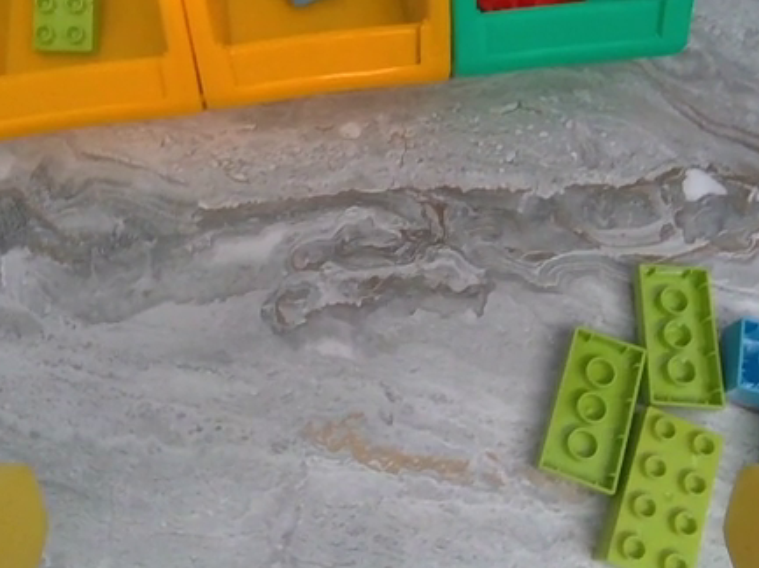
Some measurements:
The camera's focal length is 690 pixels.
If you push the lime green lego @ (651, 539) sideways from its left side, as seen from the camera, does it move toward the gripper or away from the gripper? -> Away from the gripper.
After mirroring the image left-to-right, on which side of the gripper, left or right, would the lime green brick @ (677, 332) sit? -> Left.
Starting from the middle of the photo, should the arm slide left or right to touch the lime green brick @ (677, 332)? -> Right.
If the robot shifts sideways to the camera's right, does it go toward or away from the lime green lego @ (651, 539)? -> Toward.
Ranked by vertical place in the image, with rank 1 nearest the top edge, which of the lime green lego @ (651, 539) or the lime green brick @ (677, 332) has the higher-numbered rank? -> The lime green lego.
